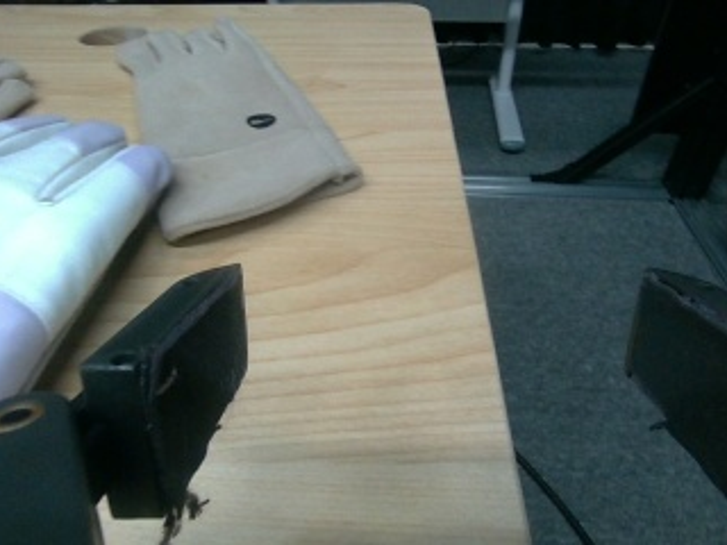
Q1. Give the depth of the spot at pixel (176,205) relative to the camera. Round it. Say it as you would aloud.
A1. Eight inches.

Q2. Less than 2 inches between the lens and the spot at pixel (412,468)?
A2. No.

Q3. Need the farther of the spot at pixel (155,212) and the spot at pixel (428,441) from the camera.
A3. The spot at pixel (155,212).

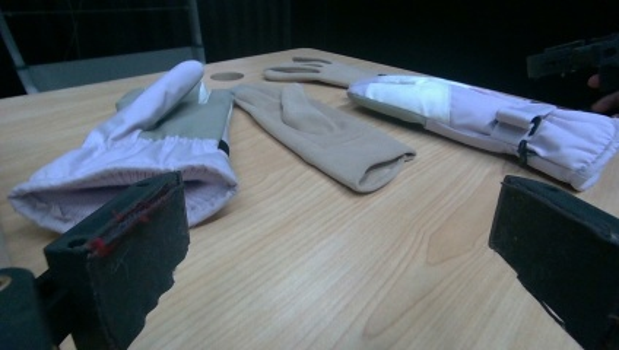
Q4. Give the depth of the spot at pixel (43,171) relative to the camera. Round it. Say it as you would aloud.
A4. Seven inches.

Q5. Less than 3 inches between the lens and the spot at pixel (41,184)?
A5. No.

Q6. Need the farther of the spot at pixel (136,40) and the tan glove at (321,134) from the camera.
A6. The spot at pixel (136,40).

